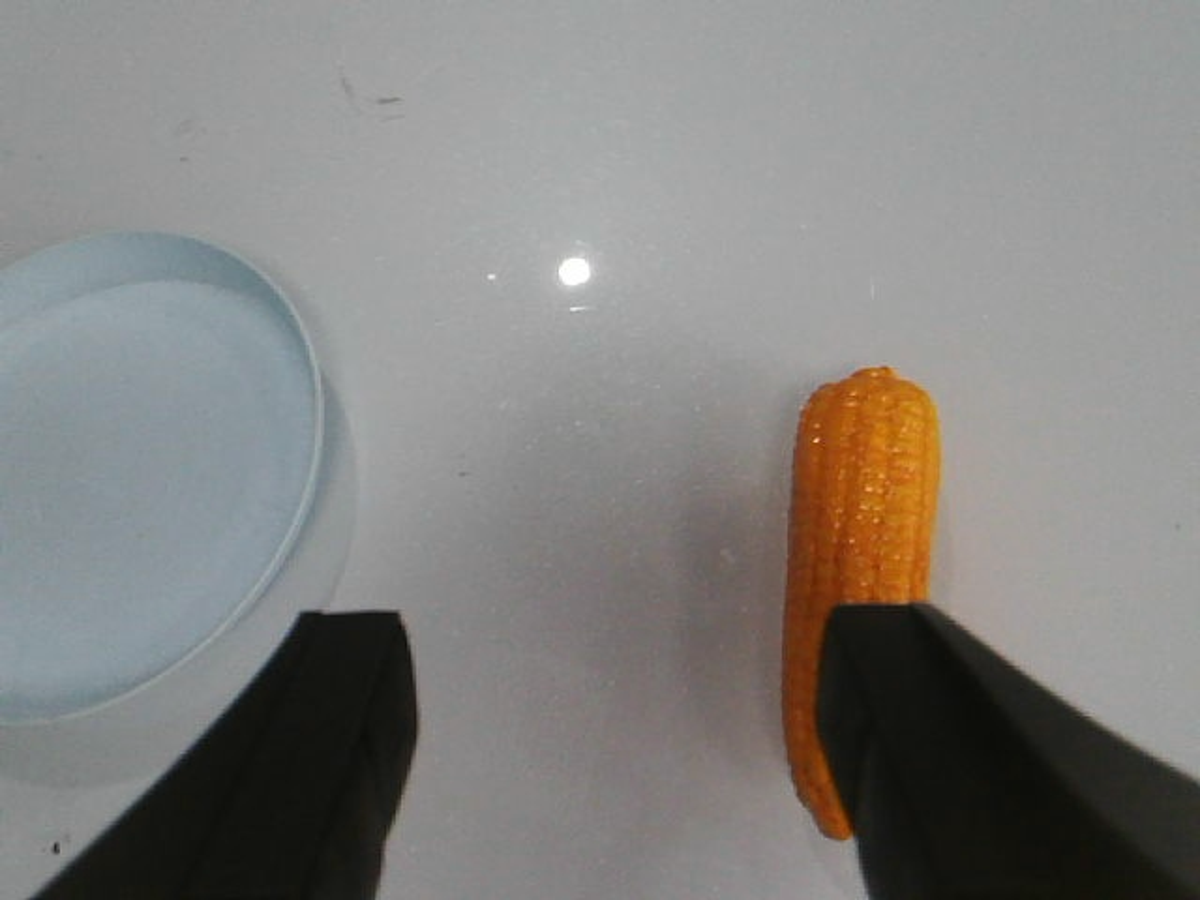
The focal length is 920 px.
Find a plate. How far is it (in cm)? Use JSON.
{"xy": [160, 375], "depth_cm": 36.8}
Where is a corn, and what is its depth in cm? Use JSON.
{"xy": [865, 469], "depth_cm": 27.5}
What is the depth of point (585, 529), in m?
0.326
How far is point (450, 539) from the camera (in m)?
0.331
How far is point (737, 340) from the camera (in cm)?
34.5
